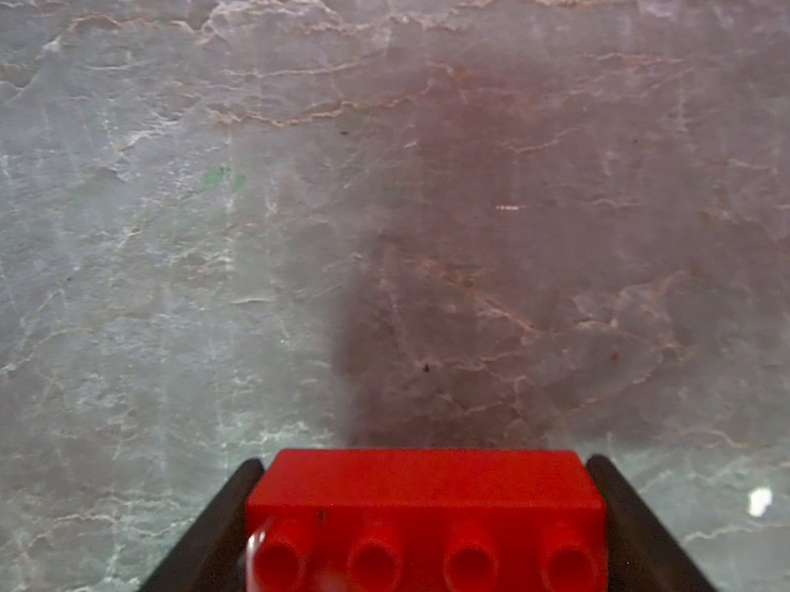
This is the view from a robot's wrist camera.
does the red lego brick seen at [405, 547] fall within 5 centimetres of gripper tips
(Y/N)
Y.
